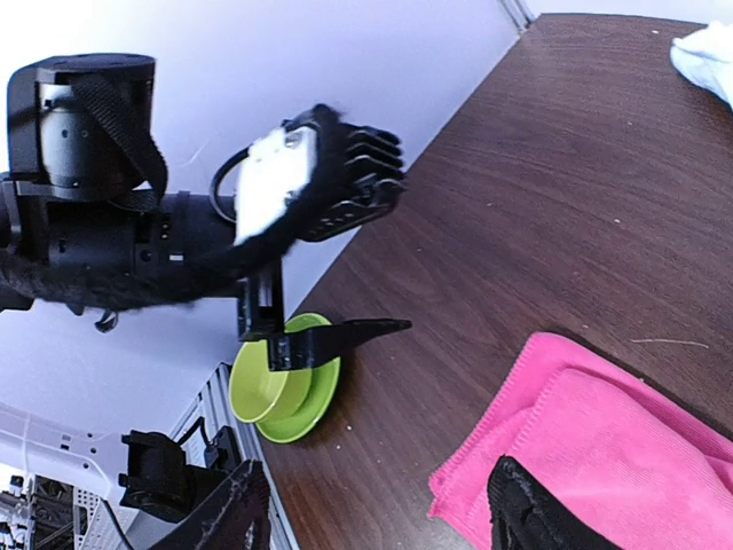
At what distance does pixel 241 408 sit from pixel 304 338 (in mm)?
263

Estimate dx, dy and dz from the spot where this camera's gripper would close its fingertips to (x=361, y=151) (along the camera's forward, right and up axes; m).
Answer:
(0.036, -0.005, 0.096)

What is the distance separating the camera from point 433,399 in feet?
1.00

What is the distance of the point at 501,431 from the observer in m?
0.23

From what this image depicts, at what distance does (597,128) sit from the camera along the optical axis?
31.1 centimetres

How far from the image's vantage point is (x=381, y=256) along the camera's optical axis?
1.429 ft

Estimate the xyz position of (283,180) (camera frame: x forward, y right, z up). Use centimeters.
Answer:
(14.2, -3.4, 3.5)

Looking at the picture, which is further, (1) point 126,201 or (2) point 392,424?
(2) point 392,424

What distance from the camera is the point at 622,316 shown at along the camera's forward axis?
231 millimetres

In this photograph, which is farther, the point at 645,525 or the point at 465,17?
the point at 465,17

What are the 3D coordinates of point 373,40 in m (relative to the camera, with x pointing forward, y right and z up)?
(0.447, 0.002, 0.303)

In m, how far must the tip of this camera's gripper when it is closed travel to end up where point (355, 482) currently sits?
0.26

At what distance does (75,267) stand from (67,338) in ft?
1.43

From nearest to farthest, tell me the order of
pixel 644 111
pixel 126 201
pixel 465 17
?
pixel 126 201 → pixel 644 111 → pixel 465 17

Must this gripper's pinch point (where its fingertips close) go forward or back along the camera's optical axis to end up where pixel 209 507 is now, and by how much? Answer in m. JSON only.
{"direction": "back", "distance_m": 0.027}

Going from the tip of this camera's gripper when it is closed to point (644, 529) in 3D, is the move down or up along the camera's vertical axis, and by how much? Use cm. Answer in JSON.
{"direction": "down", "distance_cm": 9.0}

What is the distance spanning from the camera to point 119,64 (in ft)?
0.39

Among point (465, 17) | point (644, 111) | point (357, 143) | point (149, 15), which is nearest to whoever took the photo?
point (357, 143)

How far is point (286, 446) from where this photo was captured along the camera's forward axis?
1.286 ft

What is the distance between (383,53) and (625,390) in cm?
47.1

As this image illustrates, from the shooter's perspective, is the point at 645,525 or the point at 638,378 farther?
the point at 638,378

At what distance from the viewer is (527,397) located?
0.25m

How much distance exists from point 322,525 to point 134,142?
34.3cm

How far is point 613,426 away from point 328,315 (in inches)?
12.97

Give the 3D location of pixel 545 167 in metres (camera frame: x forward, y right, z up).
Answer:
(0.335, 0.165, 0.099)

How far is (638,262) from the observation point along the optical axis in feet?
0.78

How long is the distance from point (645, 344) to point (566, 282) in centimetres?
8.1
